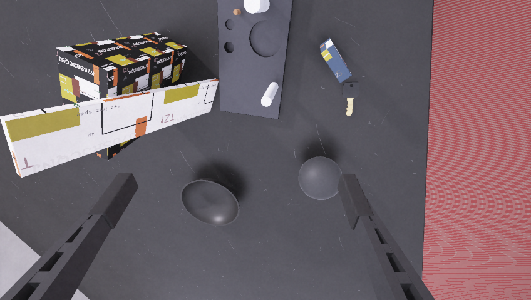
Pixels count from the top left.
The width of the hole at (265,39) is 4.2 cm.
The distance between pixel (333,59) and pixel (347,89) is 8.1 cm.
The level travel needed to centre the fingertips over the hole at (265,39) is 4.8 cm.
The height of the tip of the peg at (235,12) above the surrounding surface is 1.4 cm.
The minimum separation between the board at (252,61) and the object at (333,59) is 4.0 cm.
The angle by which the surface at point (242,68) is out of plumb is 90°.
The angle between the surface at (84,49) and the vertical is 0°.
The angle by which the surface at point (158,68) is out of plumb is 0°.
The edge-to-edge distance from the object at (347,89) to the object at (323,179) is 6.8 cm.
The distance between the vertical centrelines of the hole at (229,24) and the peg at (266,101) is 9.4 cm.
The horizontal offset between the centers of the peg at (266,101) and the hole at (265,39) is 6.0 cm.
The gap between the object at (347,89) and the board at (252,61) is 8.1 cm.
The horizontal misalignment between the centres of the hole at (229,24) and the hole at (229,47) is 2.6 cm.
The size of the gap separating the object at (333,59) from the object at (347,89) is 2.0 cm.
